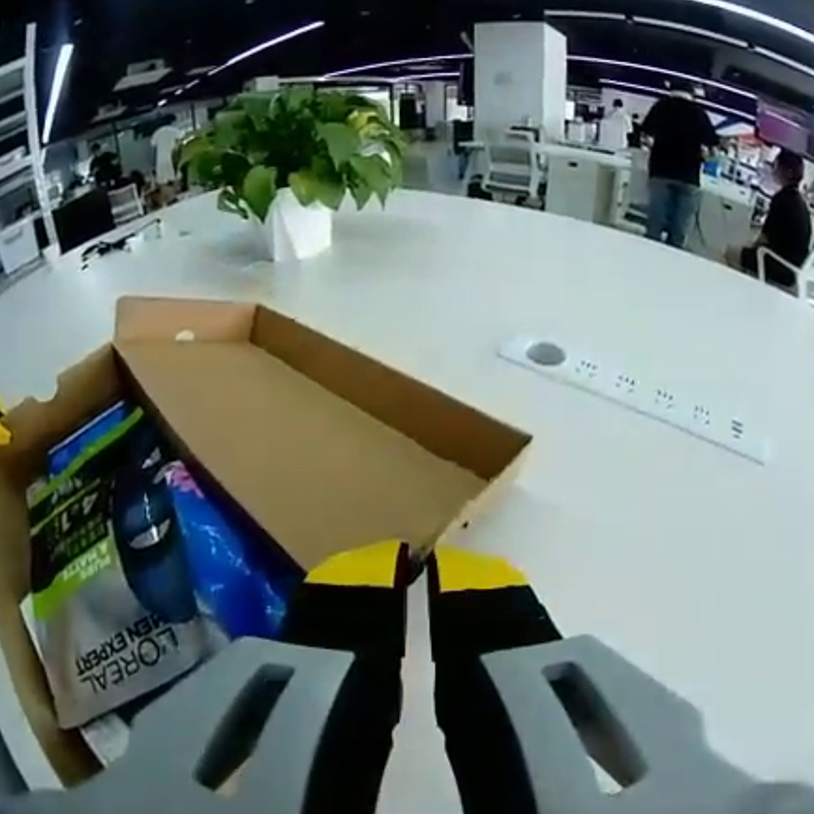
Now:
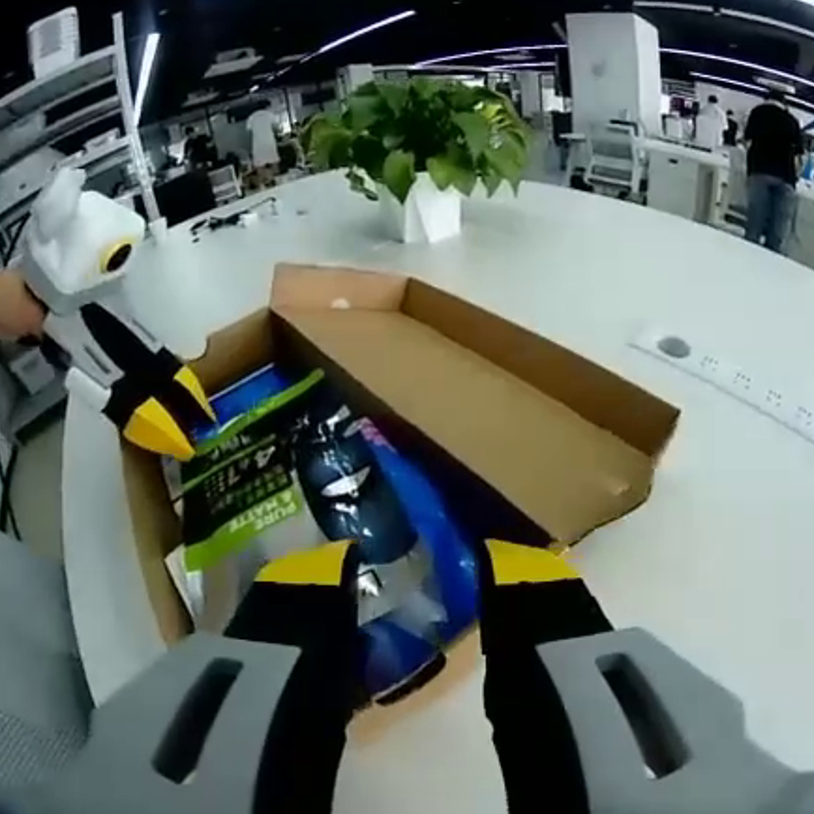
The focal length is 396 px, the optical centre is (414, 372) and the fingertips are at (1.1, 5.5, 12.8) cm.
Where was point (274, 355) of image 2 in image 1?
[122, 392]
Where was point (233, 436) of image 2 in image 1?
[68, 479]
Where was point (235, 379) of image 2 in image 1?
[91, 417]
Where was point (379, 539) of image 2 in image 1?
[175, 596]
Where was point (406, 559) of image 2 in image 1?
[195, 619]
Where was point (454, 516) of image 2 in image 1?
[258, 564]
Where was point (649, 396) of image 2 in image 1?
[493, 421]
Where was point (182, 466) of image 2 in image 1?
[31, 509]
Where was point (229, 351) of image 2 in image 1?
[76, 391]
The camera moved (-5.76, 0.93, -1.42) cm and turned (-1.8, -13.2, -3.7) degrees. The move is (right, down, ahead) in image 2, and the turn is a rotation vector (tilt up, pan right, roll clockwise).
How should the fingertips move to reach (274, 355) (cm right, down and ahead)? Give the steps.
In image 1: (122, 392)
Lens distortion: too large to triangulate
Depth by eye: about 34.0 cm
Right of the camera: about -12.6 cm
Down from the camera: about -1.5 cm
Offset = (right, down, depth) - fingertips = (-12.6, -1.5, 34.0) - (1.1, 5.5, 12.8) = (-13.7, -7.0, 21.2) cm
Between the fingers? no
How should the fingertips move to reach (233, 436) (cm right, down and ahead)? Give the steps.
In image 1: (68, 479)
Lens distortion: too large to triangulate
Depth by eye: about 22.6 cm
Right of the camera: about -11.3 cm
Down from the camera: about 4.0 cm
Offset = (right, down, depth) - fingertips = (-11.3, 4.0, 22.6) - (1.1, 5.5, 12.8) = (-12.4, -1.5, 9.8) cm
Between the fingers? no
